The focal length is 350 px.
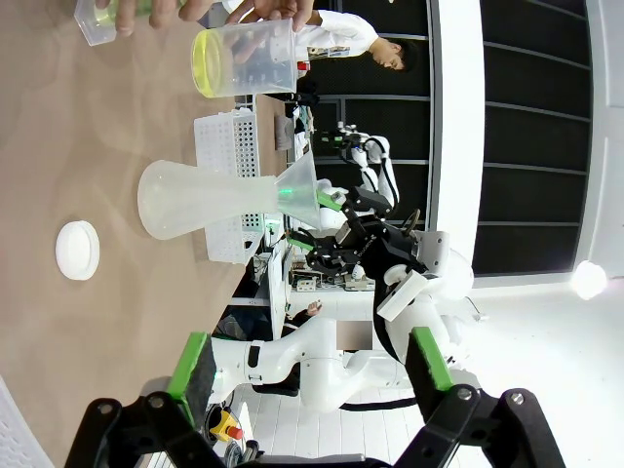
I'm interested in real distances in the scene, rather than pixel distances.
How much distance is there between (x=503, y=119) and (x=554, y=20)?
5.925 feet

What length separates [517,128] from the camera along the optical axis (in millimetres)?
4066

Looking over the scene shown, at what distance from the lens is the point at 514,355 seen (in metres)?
3.475

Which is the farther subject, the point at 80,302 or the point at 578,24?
the point at 578,24

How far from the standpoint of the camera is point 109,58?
30.1cm

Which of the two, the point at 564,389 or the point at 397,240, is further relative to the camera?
the point at 564,389

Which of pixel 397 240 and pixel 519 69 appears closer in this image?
pixel 397 240

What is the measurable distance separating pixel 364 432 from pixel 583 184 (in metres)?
4.914

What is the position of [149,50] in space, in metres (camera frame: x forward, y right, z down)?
(0.387, -0.213, -0.252)

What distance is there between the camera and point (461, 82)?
3709 millimetres

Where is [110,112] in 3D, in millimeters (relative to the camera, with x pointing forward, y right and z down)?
(320, -215, -137)

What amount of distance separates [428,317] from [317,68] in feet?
13.374

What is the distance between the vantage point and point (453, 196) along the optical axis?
14.081 ft

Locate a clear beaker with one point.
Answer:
[253,56]

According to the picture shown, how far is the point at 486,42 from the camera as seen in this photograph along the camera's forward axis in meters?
3.610

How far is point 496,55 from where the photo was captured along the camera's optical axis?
3662 millimetres

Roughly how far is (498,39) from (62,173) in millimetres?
4925

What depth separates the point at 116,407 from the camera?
91mm
